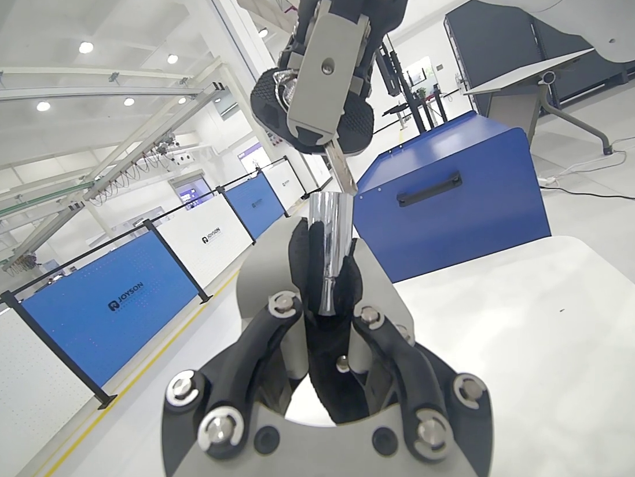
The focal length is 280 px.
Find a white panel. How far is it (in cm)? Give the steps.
Pixel: (201, 255)
Endpoints: (188, 210), (229, 265)
Apparent span = sqrt((229 - 188)**2 + (265 - 210)**2) = 69 px
Actual span ~ 94.0 cm
Distance = focal length * actual span / apparent span = 280 * 94.0 / 69 = 381.4 cm
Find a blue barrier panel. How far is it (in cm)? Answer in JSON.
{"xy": [91, 335], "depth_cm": 237.6}
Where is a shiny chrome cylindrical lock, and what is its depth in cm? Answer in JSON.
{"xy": [328, 248], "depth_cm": 11.8}
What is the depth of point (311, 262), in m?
0.12
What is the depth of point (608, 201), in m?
1.43
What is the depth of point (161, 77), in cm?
472.8
